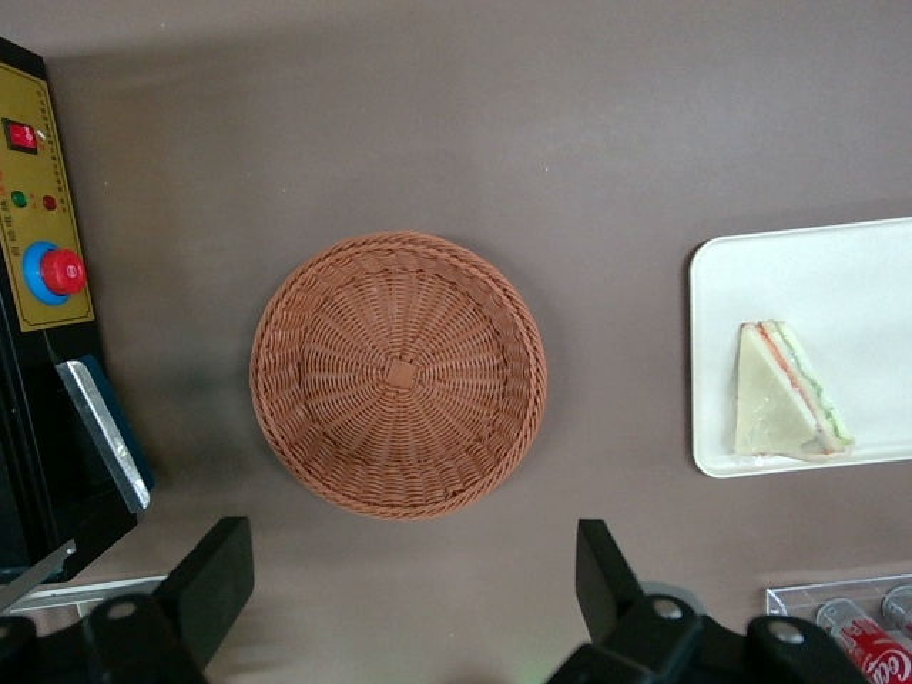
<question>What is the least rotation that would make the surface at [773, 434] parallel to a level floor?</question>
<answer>88 degrees.</answer>
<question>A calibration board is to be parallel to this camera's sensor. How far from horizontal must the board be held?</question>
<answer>11 degrees.</answer>
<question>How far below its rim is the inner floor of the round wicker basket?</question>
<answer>4.6 centimeters.</answer>
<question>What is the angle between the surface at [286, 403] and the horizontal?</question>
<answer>58 degrees.</answer>
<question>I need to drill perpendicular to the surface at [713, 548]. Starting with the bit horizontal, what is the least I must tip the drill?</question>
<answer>90 degrees.</answer>
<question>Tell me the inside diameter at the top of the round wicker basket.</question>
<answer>27.3 centimeters.</answer>
